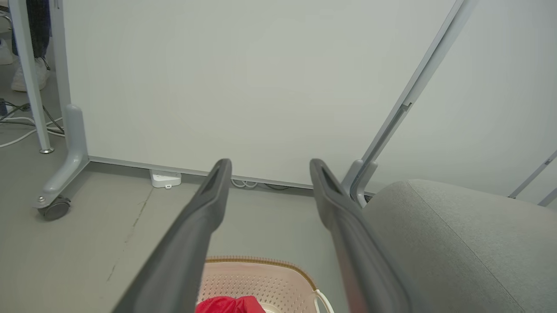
If you measured straight from the seat at pixel <453, 248> to point <415, 41> with a ruler, what would you get? (in centimeters) Tell me briefly.
Answer: ~57.2 cm
Check the photo: how much farther is point <73, 52> than the seat at pixel <453, 248>? (in centimeters) Answer in a sentence.
Answer: The gap is 6.6 cm.
What's the distance from my viewpoint to the basket at pixel <261, 278>? (in centimeters) Answer in a sentence.
Answer: It's roughly 46.7 cm from the lens.
How far does the camera sit from point <306, 92>? (in centimeters) Tell me briefly.
Answer: Approximately 65.2 cm.
